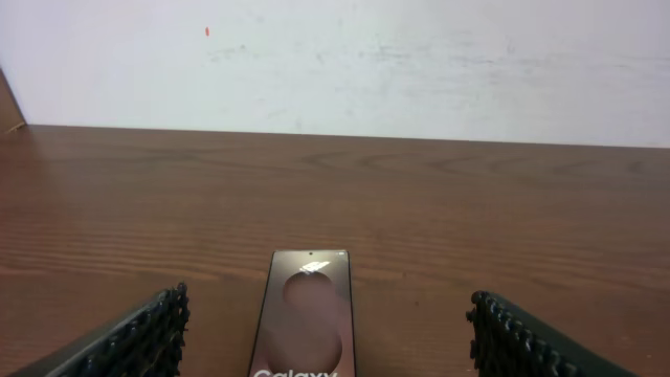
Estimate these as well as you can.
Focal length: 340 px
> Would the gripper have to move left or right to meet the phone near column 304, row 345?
Left.
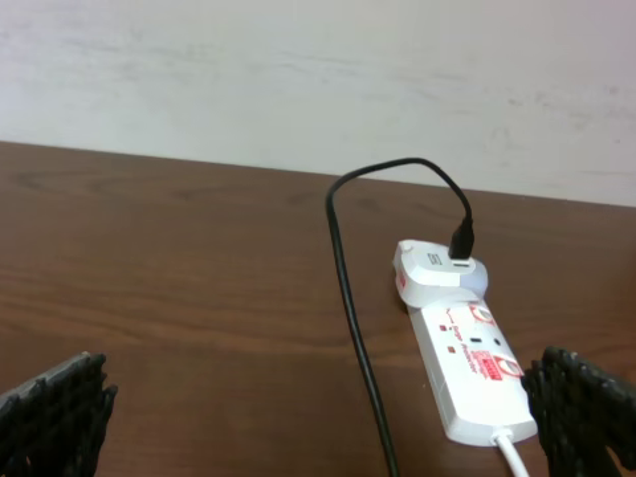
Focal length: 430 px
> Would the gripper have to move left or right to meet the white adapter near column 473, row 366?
Right.
